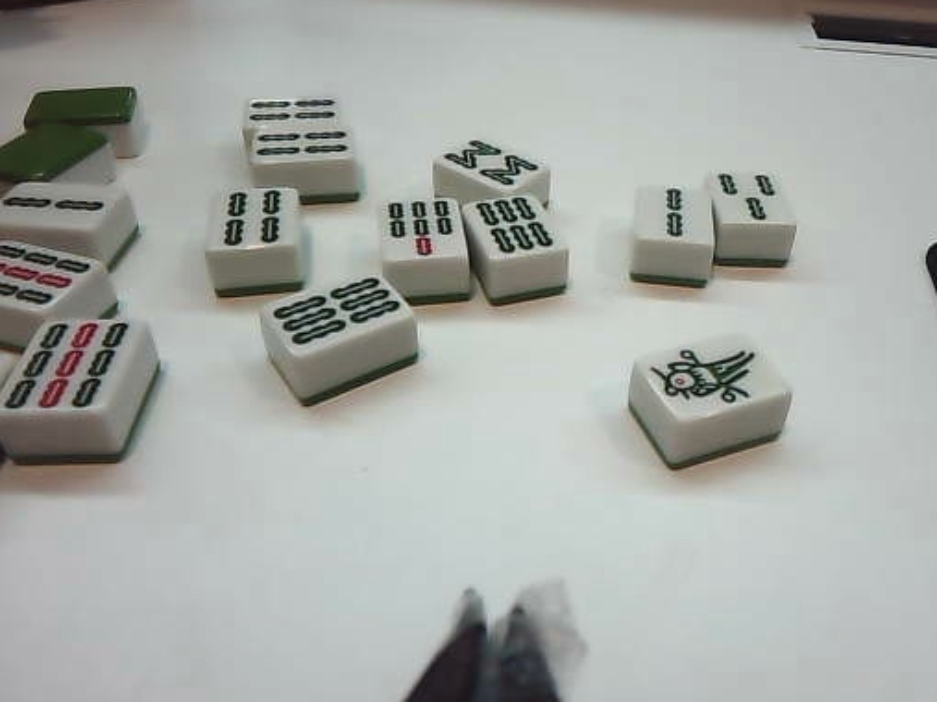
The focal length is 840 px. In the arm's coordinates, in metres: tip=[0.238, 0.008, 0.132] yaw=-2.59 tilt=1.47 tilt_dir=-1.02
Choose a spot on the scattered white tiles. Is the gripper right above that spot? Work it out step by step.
Scattered white tiles: pixel (340, 337)
Spot straight below the gripper: below the picture
Gap right in the picture ~ -0.067 m
Gap up in the picture ~ 0.162 m
Picture right, in the arm's axes = (cos(yaw), sin(yaw)) = (cos(-2.59), sin(-2.59)) = (-0.852, -0.524)
Picture up, in the arm's axes = (-sin(yaw), cos(yaw)) = (0.524, -0.852)
Move = gap right * picture right + gap up * picture up = -0.067 * (-0.852, -0.524) + 0.162 * (0.524, -0.852) = (0.142, -0.103) m
New position = tip + move = (0.238, 0.008) + (0.142, -0.103) = (0.380, -0.095) m
Distance to move = sqrt(0.142**2 + (-0.103)**2) = 0.175 m
Lined up (within 0.02 m)? 0.175 >= 0.02, so no
